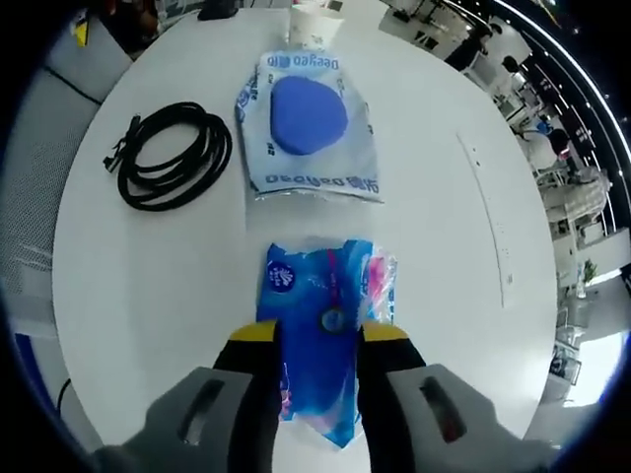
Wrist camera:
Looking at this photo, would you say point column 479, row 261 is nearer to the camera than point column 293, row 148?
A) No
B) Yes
A
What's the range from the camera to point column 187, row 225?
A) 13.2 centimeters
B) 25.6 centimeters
A
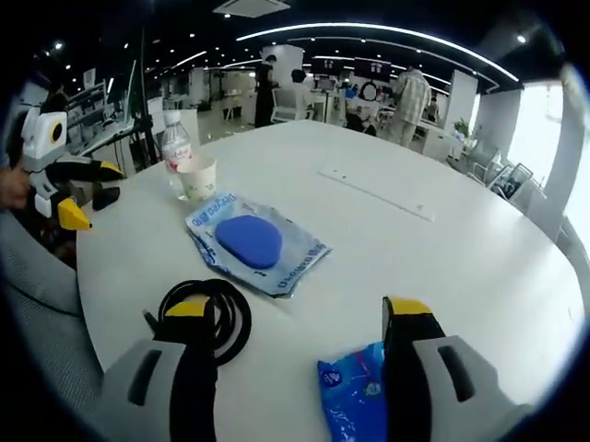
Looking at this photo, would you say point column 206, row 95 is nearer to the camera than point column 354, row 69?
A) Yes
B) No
B
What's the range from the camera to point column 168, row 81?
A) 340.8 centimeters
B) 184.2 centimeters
A
